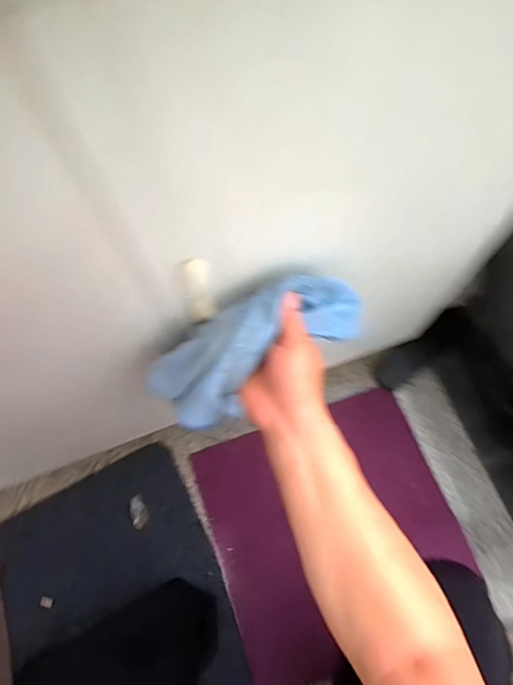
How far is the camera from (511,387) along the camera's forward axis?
2.753ft

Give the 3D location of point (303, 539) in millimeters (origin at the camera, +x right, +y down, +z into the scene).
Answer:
(37, 156, 346)

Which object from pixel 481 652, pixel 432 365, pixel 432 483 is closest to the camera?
pixel 481 652

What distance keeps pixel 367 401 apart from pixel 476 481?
0.24 metres

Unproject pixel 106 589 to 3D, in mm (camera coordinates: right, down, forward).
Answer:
(-260, 427, 755)

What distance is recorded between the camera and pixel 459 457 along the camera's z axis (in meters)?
0.81

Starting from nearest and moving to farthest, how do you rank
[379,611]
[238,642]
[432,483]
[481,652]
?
[379,611] → [481,652] → [238,642] → [432,483]

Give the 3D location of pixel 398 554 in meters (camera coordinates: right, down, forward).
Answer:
(0.106, 0.159, 0.327)

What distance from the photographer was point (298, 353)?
1.171 feet

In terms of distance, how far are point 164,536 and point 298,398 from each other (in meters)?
0.56

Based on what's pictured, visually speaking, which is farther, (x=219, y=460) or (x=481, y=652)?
(x=219, y=460)

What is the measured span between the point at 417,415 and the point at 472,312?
238 mm

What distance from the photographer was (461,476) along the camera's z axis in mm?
806

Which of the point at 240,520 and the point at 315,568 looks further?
the point at 240,520

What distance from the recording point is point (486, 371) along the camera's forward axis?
86.9 cm

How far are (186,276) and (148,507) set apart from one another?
59.8 cm

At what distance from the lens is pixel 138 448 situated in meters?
0.85

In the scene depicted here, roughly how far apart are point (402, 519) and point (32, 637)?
649mm

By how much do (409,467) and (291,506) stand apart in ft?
1.67

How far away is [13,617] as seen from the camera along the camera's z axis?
2.443ft

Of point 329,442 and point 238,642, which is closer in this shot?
point 329,442

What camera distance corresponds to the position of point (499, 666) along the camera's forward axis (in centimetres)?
42.9

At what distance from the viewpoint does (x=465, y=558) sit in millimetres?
761
